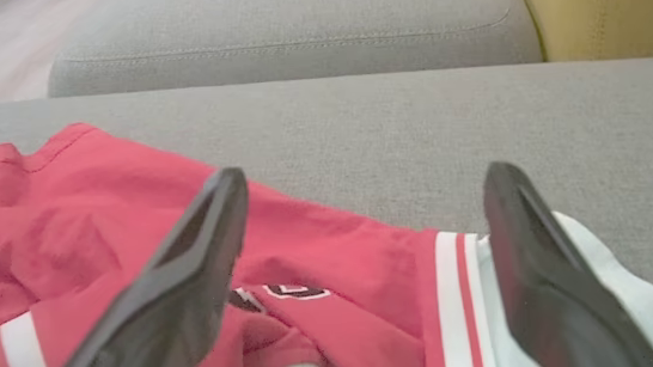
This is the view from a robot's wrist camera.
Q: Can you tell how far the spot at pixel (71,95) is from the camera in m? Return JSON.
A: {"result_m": 0.666}
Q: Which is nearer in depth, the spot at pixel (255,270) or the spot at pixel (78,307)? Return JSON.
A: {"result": "spot at pixel (78,307)"}
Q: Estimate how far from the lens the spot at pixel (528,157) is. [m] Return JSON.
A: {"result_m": 0.320}
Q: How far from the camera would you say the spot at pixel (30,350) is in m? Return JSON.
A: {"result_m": 0.185}
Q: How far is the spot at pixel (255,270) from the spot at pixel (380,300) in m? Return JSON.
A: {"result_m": 0.055}
